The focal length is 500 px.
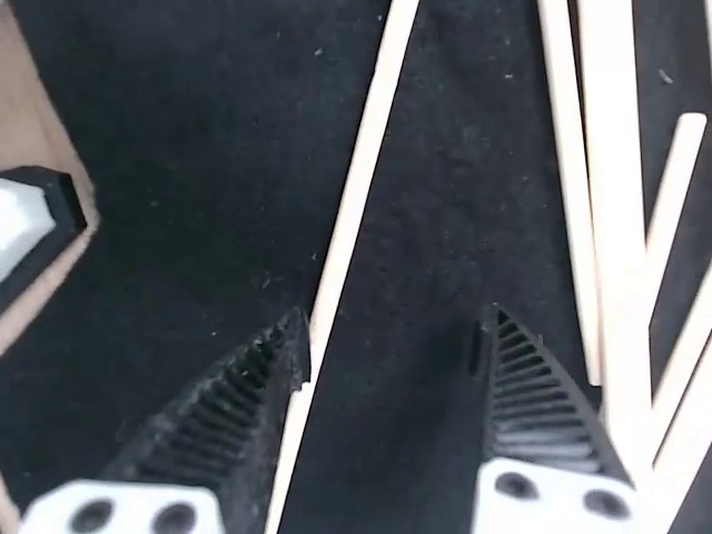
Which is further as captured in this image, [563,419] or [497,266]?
[497,266]

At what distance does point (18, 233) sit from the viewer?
122 millimetres

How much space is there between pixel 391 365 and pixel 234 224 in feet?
0.182

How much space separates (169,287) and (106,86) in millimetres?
50

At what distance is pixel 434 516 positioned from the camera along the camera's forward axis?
144 mm

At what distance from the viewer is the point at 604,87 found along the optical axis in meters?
0.121

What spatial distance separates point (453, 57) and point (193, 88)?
6.2 centimetres

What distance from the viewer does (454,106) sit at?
12.2 cm

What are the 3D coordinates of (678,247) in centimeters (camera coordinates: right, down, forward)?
(8.5, -0.3, 13.2)

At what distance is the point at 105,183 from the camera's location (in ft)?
0.405

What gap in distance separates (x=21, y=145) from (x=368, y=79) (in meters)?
0.085

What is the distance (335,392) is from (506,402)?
5.5 centimetres

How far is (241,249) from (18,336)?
62mm

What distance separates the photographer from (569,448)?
0.084 m

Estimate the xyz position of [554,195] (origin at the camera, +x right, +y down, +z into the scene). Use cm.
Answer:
(5.2, -1.6, 12.8)

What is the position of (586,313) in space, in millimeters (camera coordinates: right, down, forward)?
(62, 14, 133)

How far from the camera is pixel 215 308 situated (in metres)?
0.131

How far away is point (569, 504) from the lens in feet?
0.238

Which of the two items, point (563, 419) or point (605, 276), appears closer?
point (563, 419)

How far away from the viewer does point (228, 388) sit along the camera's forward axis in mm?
102
